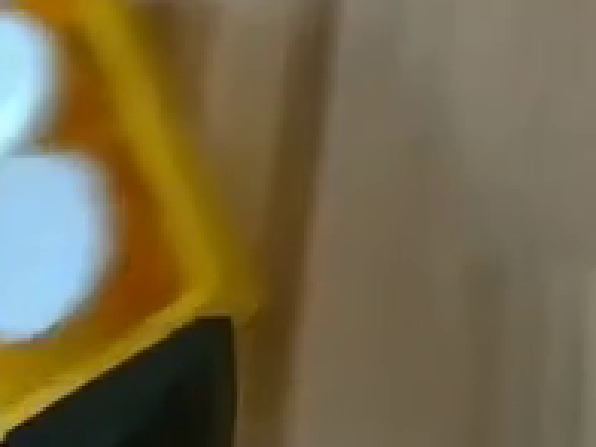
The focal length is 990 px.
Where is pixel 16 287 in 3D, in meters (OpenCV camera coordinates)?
(-0.064, 0.015, 0.233)

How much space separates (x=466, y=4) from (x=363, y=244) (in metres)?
0.075

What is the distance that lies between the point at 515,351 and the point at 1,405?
4.94 inches

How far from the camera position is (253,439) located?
0.895ft

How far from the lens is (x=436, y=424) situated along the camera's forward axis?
0.823 feet

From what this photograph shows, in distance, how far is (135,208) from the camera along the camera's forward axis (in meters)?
0.240

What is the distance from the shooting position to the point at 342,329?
0.884 feet

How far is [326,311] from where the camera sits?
273 mm

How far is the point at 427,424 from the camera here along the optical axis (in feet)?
0.827

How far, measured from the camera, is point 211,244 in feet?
0.766

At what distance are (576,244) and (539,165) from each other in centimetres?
2.4

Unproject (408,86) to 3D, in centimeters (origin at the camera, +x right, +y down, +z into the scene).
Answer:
(3.2, -3.9, 28.0)

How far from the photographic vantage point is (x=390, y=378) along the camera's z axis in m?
0.260

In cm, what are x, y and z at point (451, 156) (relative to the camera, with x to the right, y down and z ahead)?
(4.3, -1.8, 26.8)

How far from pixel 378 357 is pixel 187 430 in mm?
178

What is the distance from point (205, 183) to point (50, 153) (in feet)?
0.211

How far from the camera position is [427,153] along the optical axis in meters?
0.272

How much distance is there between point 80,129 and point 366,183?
79 mm
